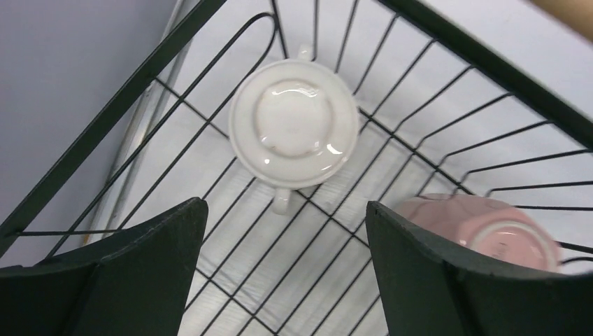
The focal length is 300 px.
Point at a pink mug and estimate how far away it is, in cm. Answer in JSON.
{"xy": [483, 227], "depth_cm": 16.9}
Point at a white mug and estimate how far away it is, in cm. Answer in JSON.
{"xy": [294, 126], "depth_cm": 23.3}
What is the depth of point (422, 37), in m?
0.321
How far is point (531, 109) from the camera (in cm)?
16.6
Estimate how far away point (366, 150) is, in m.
0.305
